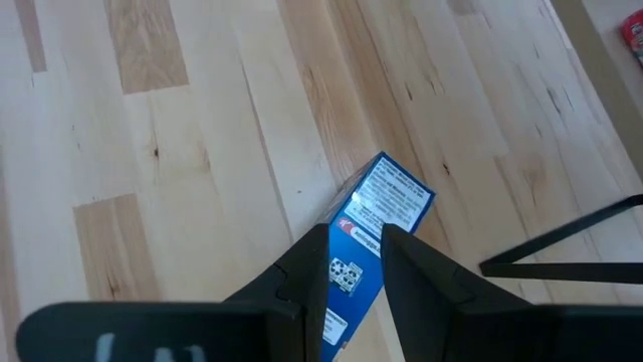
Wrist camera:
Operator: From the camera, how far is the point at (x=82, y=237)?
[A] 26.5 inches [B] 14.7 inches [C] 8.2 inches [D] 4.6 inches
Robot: C
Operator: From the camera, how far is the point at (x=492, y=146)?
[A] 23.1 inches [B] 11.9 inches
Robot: B
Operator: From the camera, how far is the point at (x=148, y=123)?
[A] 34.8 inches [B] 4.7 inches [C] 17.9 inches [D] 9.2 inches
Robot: D
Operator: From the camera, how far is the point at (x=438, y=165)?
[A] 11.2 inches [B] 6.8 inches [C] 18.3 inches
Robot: A
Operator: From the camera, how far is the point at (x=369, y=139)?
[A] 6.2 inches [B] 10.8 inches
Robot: B
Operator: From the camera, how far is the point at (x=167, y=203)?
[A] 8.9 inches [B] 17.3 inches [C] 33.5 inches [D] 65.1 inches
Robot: A
